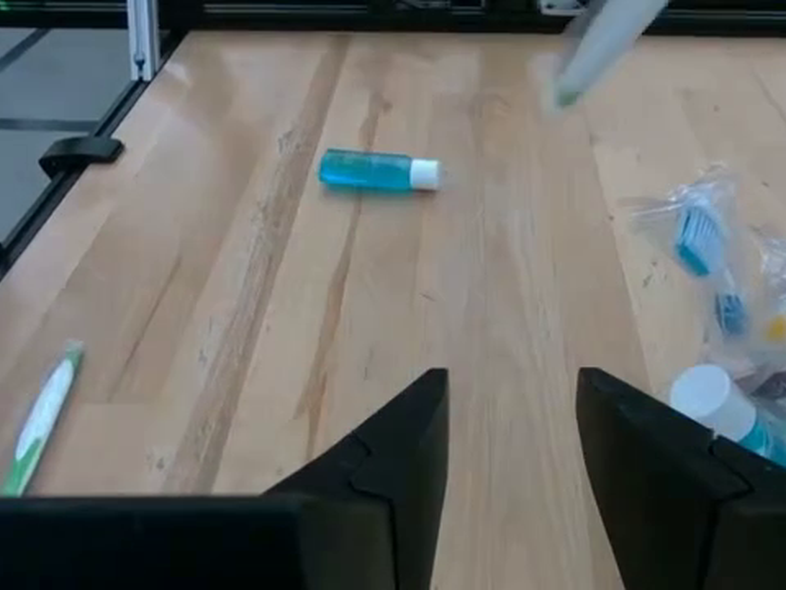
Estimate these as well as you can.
What forward advance puts the fingertips level with the toothbrush located at (56, 387), in centimeters?
=> 16.0 centimeters
Which way, and how far, should the hand shift sideways to be centered on the toothbrush located at (56, 387), in centimeters?
=> 23.7 centimeters to the left
